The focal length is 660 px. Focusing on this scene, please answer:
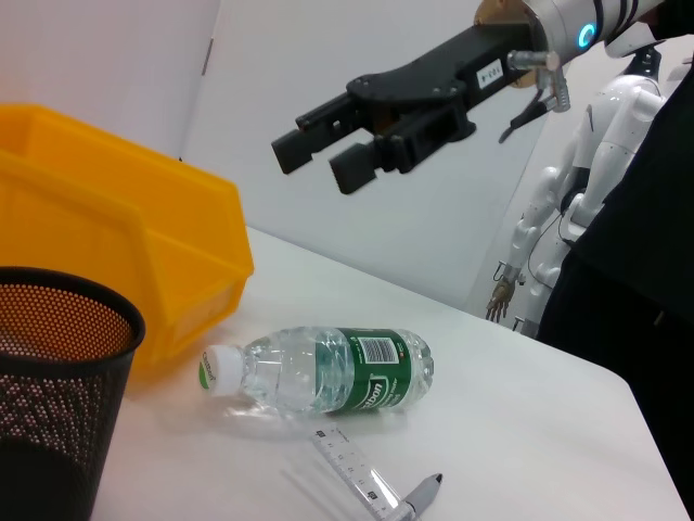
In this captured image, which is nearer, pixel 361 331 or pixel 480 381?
pixel 361 331

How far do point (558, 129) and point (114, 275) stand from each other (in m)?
2.136

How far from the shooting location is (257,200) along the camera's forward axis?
834 millimetres

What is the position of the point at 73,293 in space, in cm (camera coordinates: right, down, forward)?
(-12.5, 1.4, 31.4)

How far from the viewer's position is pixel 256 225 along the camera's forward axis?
0.842 metres

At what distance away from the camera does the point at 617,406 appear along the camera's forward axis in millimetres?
674

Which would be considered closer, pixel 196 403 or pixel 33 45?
pixel 196 403

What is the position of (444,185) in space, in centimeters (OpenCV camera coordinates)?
(12.5, -9.3, 78.7)

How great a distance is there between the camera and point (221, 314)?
0.501 metres

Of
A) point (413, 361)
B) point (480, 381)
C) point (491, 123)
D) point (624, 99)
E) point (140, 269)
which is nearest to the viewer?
point (140, 269)

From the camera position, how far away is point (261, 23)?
78.2 centimetres

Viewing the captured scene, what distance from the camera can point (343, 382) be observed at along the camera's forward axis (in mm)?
450

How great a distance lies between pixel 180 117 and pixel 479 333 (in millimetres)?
437

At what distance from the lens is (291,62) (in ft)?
2.581

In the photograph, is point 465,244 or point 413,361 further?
point 465,244

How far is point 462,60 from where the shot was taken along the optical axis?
0.415 m

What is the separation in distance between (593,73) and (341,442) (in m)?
2.122

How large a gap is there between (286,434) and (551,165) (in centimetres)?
204.4

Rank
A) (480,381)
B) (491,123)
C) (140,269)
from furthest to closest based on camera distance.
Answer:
(491,123) > (480,381) > (140,269)

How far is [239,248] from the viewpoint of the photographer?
51.9 cm

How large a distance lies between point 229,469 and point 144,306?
10.9cm

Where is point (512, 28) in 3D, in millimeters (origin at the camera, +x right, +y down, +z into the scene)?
(110, -149, 423)

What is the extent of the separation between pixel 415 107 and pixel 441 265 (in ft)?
1.385
